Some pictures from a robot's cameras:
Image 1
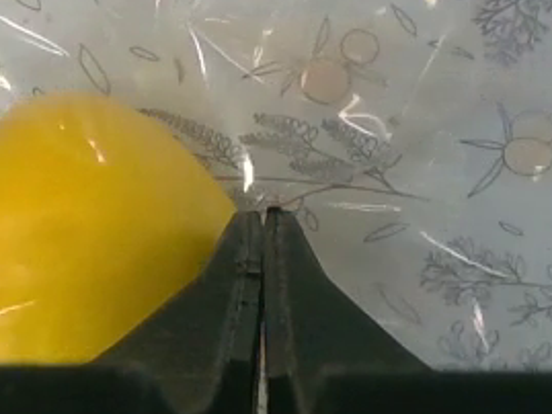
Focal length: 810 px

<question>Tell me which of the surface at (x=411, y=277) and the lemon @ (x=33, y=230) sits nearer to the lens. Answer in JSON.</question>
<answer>{"value": "lemon @ (x=33, y=230)"}</answer>
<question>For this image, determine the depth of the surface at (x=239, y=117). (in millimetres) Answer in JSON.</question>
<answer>{"value_mm": 187}</answer>
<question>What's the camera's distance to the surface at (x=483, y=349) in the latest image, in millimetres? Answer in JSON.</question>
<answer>{"value_mm": 196}</answer>
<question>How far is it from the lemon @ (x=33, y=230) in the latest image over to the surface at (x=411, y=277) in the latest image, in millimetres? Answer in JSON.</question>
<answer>{"value_mm": 92}</answer>
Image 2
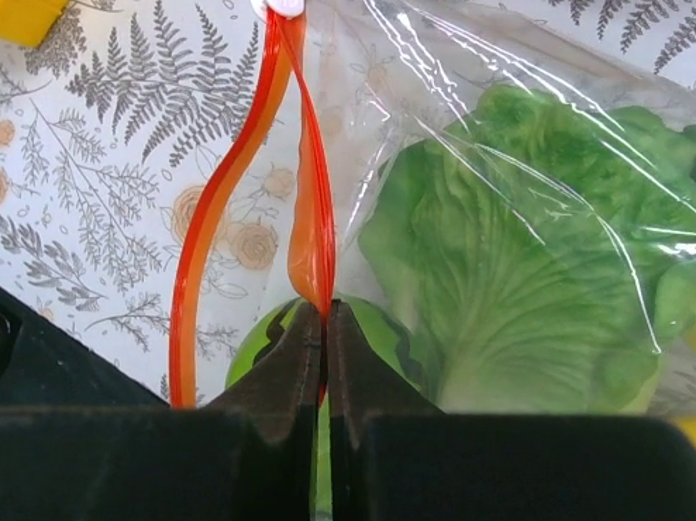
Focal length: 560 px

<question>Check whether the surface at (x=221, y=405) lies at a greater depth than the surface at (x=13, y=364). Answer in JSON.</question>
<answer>{"value": false}</answer>
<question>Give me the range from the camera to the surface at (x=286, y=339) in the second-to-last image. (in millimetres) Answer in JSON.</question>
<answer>{"value_mm": 89}</answer>
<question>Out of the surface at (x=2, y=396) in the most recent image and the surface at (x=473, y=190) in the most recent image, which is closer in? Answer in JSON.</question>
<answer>{"value": "surface at (x=473, y=190) in the most recent image"}</answer>
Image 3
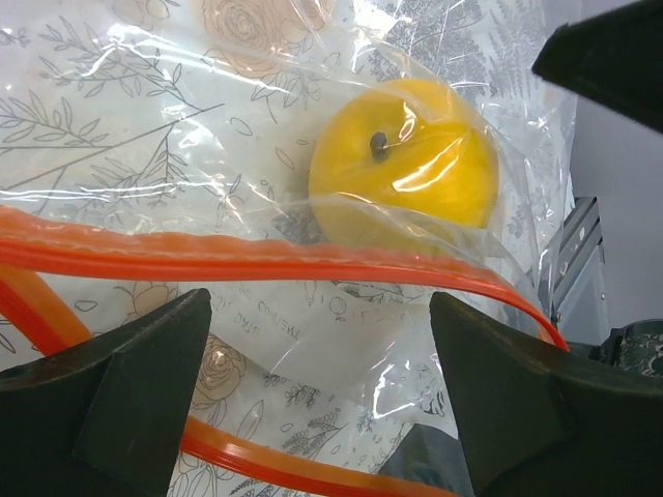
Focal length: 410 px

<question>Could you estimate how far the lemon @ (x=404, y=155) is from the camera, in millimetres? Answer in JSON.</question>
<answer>{"value_mm": 154}</answer>
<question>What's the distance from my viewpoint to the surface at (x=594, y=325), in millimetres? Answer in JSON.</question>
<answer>{"value_mm": 508}</answer>
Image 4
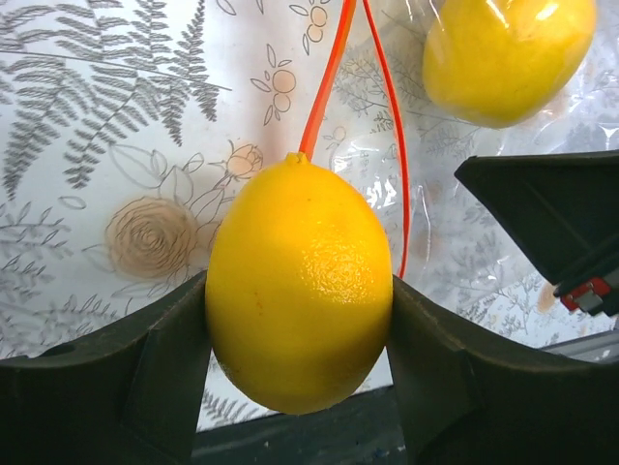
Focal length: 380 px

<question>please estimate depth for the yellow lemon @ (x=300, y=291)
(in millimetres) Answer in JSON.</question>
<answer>{"value_mm": 107}</answer>
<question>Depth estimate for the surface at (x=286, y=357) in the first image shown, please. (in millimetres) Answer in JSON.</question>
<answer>{"value_mm": 83}</answer>
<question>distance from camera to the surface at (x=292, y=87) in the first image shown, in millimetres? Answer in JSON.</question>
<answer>{"value_mm": 181}</answer>
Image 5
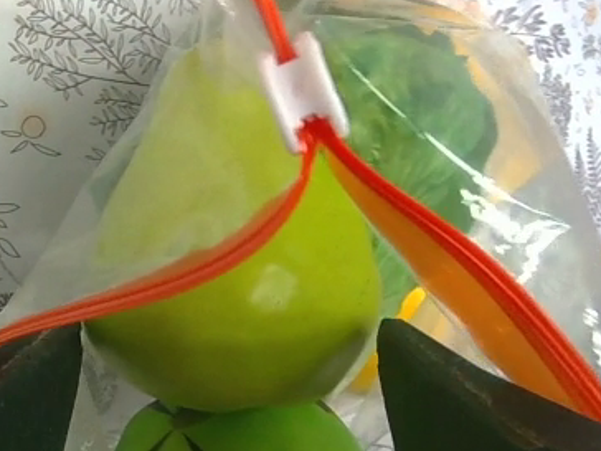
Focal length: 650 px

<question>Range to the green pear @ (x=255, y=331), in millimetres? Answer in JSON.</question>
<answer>{"value_mm": 139}</answer>
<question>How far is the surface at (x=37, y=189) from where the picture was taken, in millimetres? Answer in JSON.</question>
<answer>{"value_mm": 226}</answer>
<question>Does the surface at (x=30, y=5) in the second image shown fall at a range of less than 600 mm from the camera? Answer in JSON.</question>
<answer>{"value": true}</answer>
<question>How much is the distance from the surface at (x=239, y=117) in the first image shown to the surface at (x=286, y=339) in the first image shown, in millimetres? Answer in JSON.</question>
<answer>{"value_mm": 105}</answer>
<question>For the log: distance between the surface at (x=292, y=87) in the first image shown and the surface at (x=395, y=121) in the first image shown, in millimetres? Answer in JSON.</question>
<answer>{"value_mm": 24}</answer>
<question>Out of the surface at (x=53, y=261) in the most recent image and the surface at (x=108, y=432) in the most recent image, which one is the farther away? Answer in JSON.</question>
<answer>{"value": "surface at (x=108, y=432) in the most recent image"}</answer>
